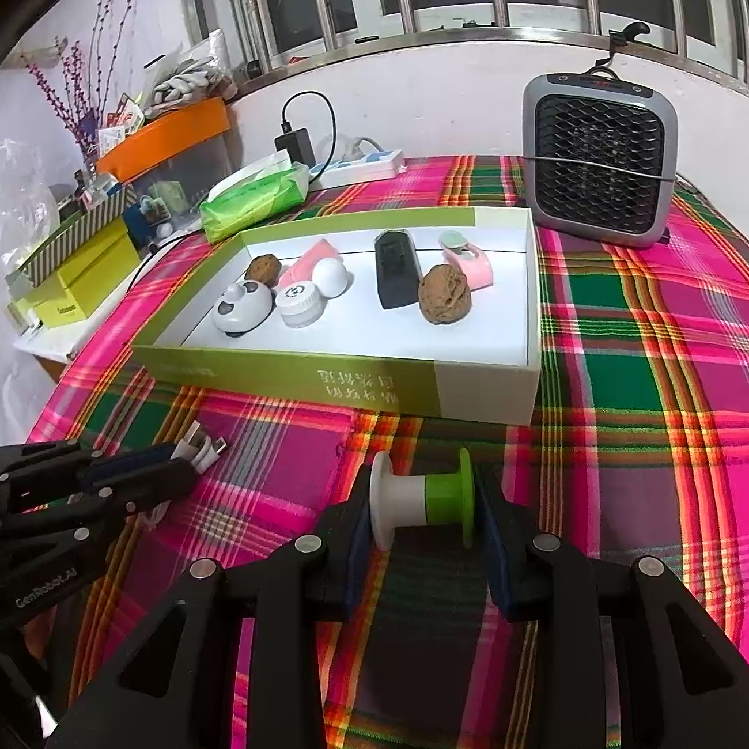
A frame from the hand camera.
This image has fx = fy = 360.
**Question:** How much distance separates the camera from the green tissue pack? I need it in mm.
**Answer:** roughly 350 millimeters

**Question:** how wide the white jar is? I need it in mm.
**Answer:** roughly 27 millimeters

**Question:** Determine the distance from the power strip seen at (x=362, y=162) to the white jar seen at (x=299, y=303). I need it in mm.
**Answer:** roughly 323 millimeters

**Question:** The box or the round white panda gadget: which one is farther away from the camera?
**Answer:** the round white panda gadget

